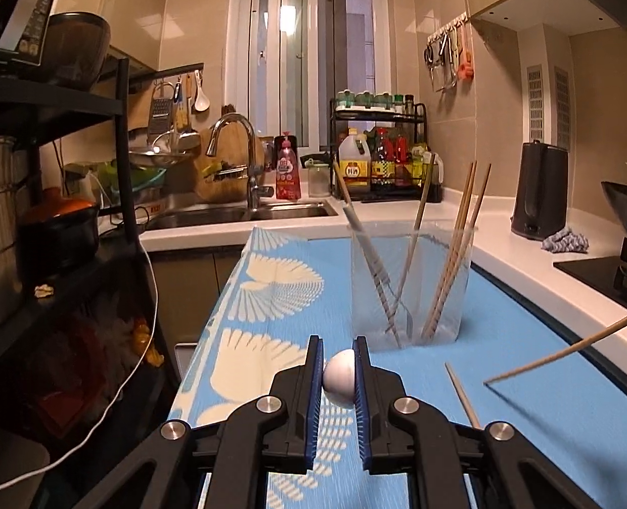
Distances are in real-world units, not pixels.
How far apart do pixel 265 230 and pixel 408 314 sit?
490mm

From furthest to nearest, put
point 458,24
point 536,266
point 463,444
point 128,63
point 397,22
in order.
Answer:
1. point 397,22
2. point 458,24
3. point 128,63
4. point 536,266
5. point 463,444

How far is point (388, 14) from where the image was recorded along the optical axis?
1170mm

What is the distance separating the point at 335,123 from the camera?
47.09 inches

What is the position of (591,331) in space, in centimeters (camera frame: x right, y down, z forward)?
(36.8, 10.0, 28.0)

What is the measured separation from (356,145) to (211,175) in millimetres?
569

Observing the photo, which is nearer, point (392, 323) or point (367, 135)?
point (392, 323)

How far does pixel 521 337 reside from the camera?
0.357 metres

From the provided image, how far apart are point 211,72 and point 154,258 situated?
89.4 cm

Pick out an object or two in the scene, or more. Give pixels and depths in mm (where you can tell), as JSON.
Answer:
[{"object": "white spoon", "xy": [340, 376], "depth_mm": 113}, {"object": "long stick", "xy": [569, 350]}]

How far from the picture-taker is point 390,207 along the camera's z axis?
1036 millimetres

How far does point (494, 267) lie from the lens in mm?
526

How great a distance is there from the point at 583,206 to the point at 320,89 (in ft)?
3.996

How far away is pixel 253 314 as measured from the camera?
1.488ft

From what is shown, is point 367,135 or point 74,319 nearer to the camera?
point 74,319

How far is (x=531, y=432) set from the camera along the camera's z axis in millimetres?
206

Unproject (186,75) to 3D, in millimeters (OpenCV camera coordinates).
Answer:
(-579, -799, 1141)

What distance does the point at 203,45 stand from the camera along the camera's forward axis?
1.115 meters
